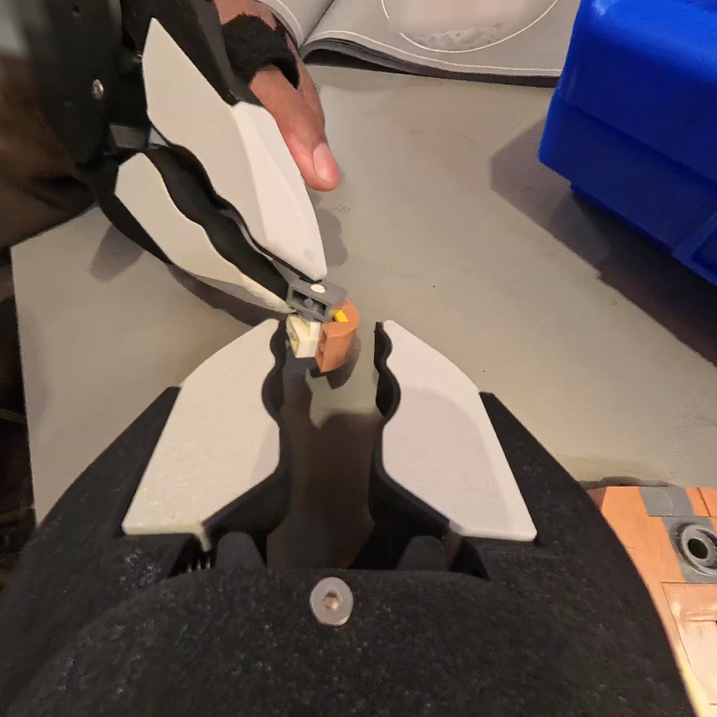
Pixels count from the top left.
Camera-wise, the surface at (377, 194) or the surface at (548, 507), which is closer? The surface at (548, 507)
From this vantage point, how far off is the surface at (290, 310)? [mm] About 127 mm
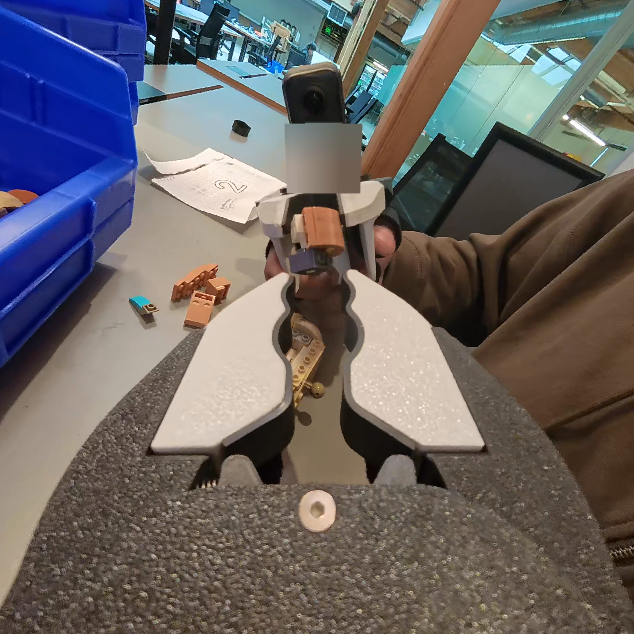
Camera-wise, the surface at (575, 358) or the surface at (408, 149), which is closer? The surface at (575, 358)
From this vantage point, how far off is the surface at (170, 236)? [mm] About 296 mm
